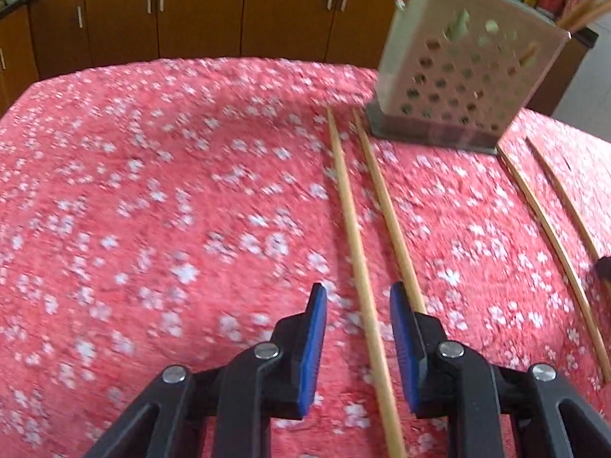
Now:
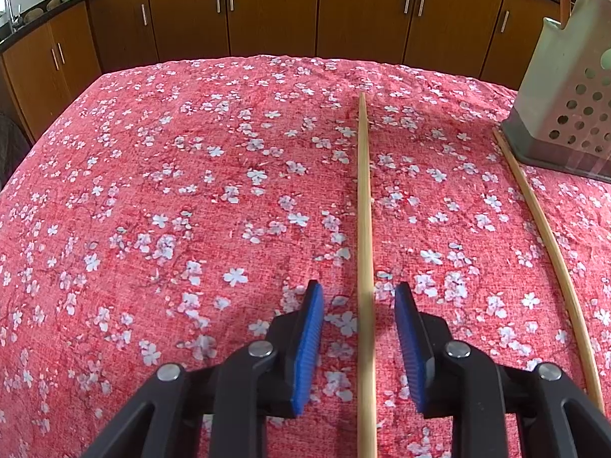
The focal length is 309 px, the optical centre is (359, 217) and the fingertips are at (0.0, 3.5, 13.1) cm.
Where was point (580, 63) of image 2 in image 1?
[420, 36]
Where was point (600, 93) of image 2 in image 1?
[451, 64]
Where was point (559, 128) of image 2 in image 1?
[410, 101]
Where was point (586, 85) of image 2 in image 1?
[431, 57]
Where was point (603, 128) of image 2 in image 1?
[463, 99]
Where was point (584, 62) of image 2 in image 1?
[424, 35]
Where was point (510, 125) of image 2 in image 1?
[370, 105]
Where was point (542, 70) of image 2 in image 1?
[392, 48]
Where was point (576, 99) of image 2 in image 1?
[423, 71]
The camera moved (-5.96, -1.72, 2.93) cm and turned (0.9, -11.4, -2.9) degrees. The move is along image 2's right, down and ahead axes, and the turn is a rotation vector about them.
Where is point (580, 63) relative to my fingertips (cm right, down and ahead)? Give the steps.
In image 1: (420, 36)
Lens distortion: too large to triangulate
Depth by eye ≈ 14.2 cm
Right of the camera ≈ 14.3 cm
Down from the camera ≈ -10.0 cm
From the fingertips = (right, down, depth) - fingertips = (14.3, -10.0, 14.2) - (0.0, 3.5, 13.1) = (14.3, -13.5, 1.1) cm
If I closed now, would that point be between the fingertips? no
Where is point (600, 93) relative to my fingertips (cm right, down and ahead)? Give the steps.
In image 1: (451, 64)
Lens distortion: too large to triangulate
Depth by eye ≈ 15.5 cm
Right of the camera ≈ 17.1 cm
Down from the camera ≈ -8.8 cm
From the fingertips = (right, down, depth) - fingertips = (17.1, -8.8, 15.5) - (0.0, 3.5, 13.1) = (17.1, -12.3, 2.4) cm
If I closed now, would that point be between the fingertips? no
